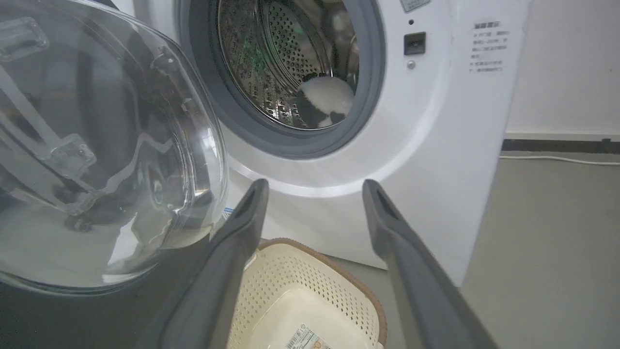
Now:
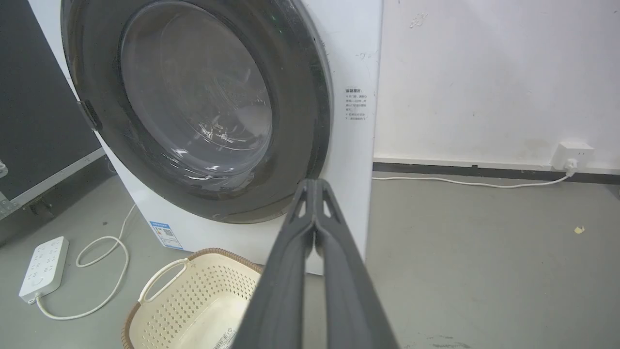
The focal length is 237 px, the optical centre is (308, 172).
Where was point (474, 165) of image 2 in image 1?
[606, 138]
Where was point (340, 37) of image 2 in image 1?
out of view
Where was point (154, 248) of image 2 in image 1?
hidden
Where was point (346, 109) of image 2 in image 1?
[471, 57]
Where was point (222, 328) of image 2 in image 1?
[294, 324]
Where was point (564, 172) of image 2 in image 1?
out of view
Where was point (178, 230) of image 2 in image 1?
hidden
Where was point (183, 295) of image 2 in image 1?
[254, 285]
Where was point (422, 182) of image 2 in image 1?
[530, 162]
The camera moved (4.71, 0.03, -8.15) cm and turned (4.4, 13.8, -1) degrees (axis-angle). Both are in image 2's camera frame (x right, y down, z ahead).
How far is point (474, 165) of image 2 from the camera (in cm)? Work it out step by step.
In image 1: (606, 138)
Lens distortion: too large to triangulate
Estimated depth ≈ 87.7 cm
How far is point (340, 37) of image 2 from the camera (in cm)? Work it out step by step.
In image 1: out of view, so can't triangulate
Estimated depth ≈ 30.1 cm
